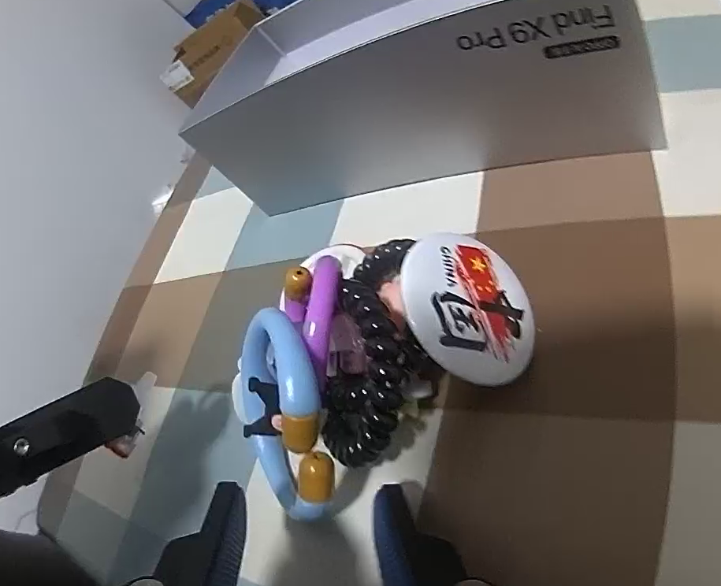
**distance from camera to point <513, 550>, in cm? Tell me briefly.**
Point <513, 550> sits about 9.8 centimeters away.

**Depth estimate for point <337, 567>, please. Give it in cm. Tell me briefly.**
That's 11.8 centimeters.

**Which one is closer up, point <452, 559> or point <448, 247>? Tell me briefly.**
Point <452, 559>, it seems.

